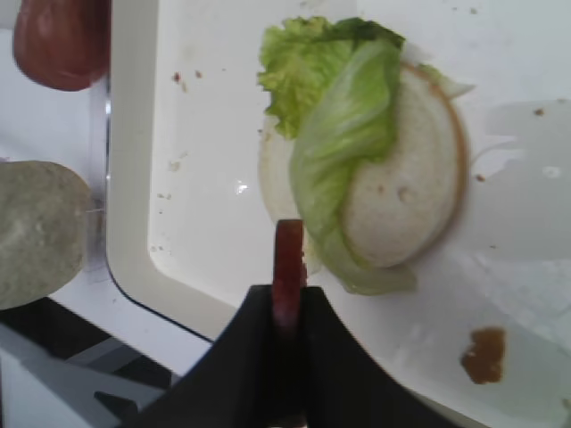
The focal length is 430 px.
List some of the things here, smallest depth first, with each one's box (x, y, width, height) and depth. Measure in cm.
green lettuce leaf: [290, 39, 124, 255], 15.5 cm
green lettuce leaf: [417, 64, 59, 35], 17.4 cm
round beige bread: [343, 66, 123, 202], 17.8 cm
green lettuce leaf: [258, 17, 146, 122], 18.1 cm
round white bread slice: [259, 116, 63, 159], 20.1 cm
red sausage: [13, 0, 98, 91], 21.8 cm
white tray: [108, 0, 463, 428], 25.9 cm
round beige bread: [0, 161, 90, 148], 26.5 cm

